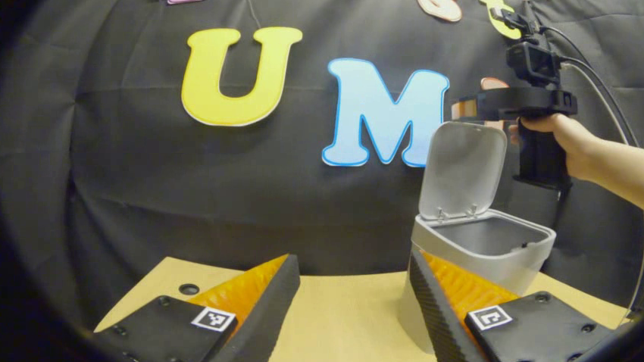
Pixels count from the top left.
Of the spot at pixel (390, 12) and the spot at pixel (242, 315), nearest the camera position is the spot at pixel (242, 315).
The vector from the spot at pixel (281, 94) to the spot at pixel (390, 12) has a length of 18.5 inches.
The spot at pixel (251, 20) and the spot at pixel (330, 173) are 22.3 inches apart.
